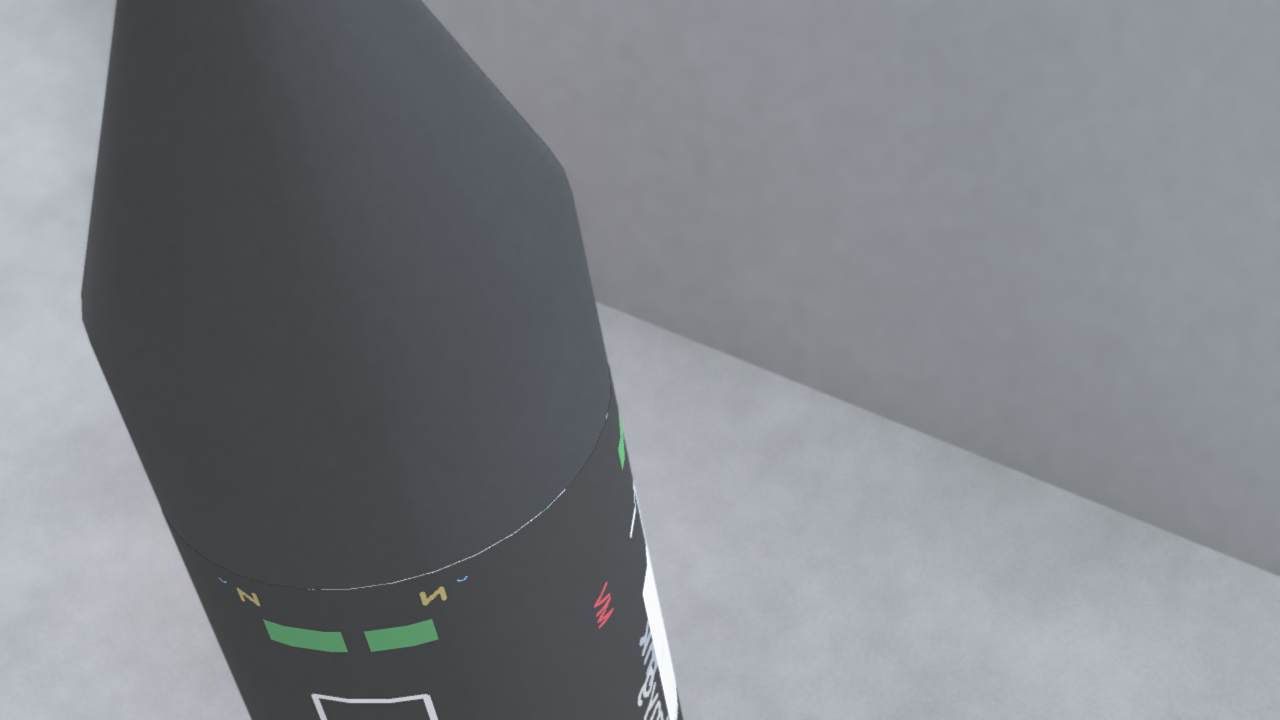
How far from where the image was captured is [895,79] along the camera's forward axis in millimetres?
457

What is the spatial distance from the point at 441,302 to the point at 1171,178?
19.6 centimetres

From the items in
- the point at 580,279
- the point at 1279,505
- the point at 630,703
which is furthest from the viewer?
the point at 1279,505

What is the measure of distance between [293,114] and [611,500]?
92 mm

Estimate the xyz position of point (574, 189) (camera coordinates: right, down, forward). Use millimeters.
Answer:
(-18, -46, 560)

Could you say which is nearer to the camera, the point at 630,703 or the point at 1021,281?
the point at 630,703

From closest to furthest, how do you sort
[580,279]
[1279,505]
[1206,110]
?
[580,279]
[1206,110]
[1279,505]

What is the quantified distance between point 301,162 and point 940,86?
8.22 inches

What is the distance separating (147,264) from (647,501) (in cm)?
25.4

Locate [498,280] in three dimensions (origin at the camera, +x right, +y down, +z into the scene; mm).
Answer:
(-20, -11, 293)

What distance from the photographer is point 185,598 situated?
0.524 metres

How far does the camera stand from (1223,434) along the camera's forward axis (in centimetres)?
46.1

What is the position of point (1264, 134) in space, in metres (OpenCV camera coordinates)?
(0.121, -0.044, 0.403)

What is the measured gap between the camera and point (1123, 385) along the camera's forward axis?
0.472m

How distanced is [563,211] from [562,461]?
0.126 feet

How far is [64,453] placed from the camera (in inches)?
22.51

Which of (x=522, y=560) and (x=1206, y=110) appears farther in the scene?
(x=1206, y=110)

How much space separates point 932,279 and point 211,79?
0.253 m

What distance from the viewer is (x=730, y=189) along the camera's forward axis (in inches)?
20.38

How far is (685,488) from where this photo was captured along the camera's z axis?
52.7 cm

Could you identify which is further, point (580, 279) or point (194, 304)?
point (580, 279)

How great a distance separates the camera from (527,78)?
1.780 feet

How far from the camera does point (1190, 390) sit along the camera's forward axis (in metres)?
0.459
